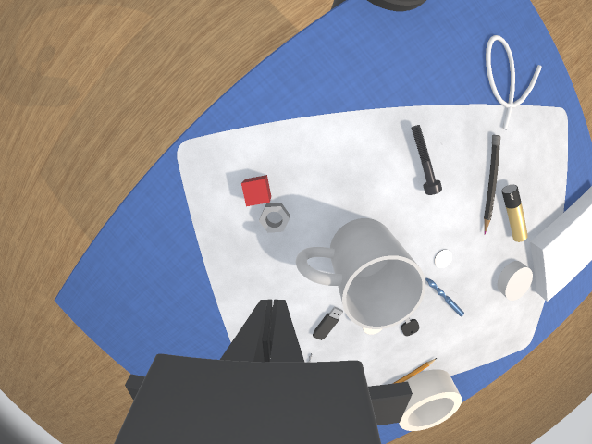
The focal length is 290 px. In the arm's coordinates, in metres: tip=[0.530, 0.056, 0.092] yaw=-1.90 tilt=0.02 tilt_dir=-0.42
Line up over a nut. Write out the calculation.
Nut: at (271, 225)
Spot straight below the gripper: (284, 207)
Offset right in the picture ≈ -0.013 m
Offset up in the picture ≈ -0.016 m
Picture right, in the arm's axes = (cos(yaw), sin(yaw)) = (cos(-1.90), sin(-1.90)) = (-0.323, -0.946)
Picture up, in the arm's axes = (-sin(yaw), cos(yaw)) = (0.946, -0.323)
Move = offset right × picture right + offset up × picture up = -0.013 × (-0.323, -0.946) + (-0.016) × (0.946, -0.323) = (-0.011, 0.017) m
Goal = tip + move = (0.530, 0.056) + (-0.011, 0.017) = (0.519, 0.073) m
Length of the move = √((-0.011)² + 0.017²) = 0.02025 m
Lined up already (within 0.02 m)? 0.02025 ≥ 0.02, so no
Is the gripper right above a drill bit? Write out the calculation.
Drill bit: at (446, 298)
Spot straight below the gripper: (284, 207)
Offset right in the picture ≈ 0.195 m
Offset up in the picture ≈ -0.113 m
Picture right, in the arm's axes = (cos(yaw), sin(yaw)) = (cos(-1.90), sin(-1.90)) = (-0.323, -0.946)
Picture up, in the arm's axes = (-sin(yaw), cos(yaw)) = (0.946, -0.323)
Move = offset right × picture right + offset up × picture up = 0.195 × (-0.323, -0.946) + (-0.113) × (0.946, -0.323) = (-0.170, -0.148) m
Goal = tip + move = (0.530, 0.056) + (-0.170, -0.148) = (0.360, -0.092) m
Length of the move = √((-0.170)² + (-0.148)²) = 0.225 m
Lined up (within 0.02 m)? 0.225 ≥ 0.02, so no
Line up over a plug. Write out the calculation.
Plug: at (327, 324)
Spot straight below the gripper: (284, 207)
Offset right in the picture ≈ 0.048 m
Offset up in the picture ≈ -0.139 m
Picture right, in the arm's axes = (cos(yaw), sin(yaw)) = (cos(-1.90), sin(-1.90)) = (-0.323, -0.946)
Picture up, in the arm's axes = (-sin(yaw), cos(yaw)) = (0.946, -0.323)
Move = offset right × picture right + offset up × picture up = 0.048 × (-0.323, -0.946) + (-0.139) × (0.946, -0.323) = (-0.147, -0.001) m
Goal = tip + move = (0.530, 0.056) + (-0.147, -0.001) = (0.383, 0.055) m
Length of the move = √((-0.147)² + (-0.001)²) = 0.147 m
Lined up already (within 0.02 m)? 0.147 ≥ 0.02, so no
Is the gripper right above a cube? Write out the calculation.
Cube: at (256, 191)
Spot straight below the gripper: (284, 207)
Offset right in the picture ≈ -0.024 m
Offset up in the picture ≈ 0.021 m
Picture right, in the arm's axes = (cos(yaw), sin(yaw)) = (cos(-1.90), sin(-1.90)) = (-0.323, -0.946)
Picture up, in the arm's axes = (-sin(yaw), cos(yaw)) = (0.946, -0.323)
Move = offset right × picture right + offset up × picture up = -0.024 × (-0.323, -0.946) + 0.021 × (0.946, -0.323) = (0.028, 0.016) m
Goal = tip + move = (0.530, 0.056) + (0.028, 0.016) = (0.558, 0.072) m
Length of the move = √(0.028² + 0.016²) = 0.032 m
Lined up (within 0.02 m)? 0.032 ≥ 0.02, so no
